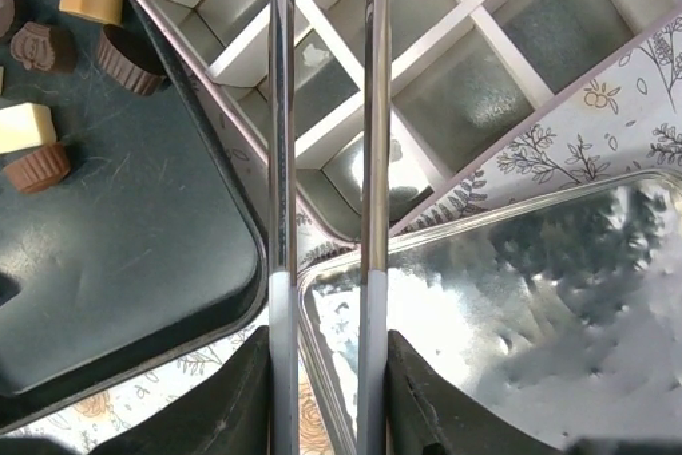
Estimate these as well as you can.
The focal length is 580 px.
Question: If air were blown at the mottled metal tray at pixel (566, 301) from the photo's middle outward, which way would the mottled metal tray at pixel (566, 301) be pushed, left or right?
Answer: Right.

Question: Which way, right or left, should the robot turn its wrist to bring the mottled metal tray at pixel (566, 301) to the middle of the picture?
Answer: Right.

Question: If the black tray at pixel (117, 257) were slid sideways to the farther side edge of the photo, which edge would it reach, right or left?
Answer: Right.

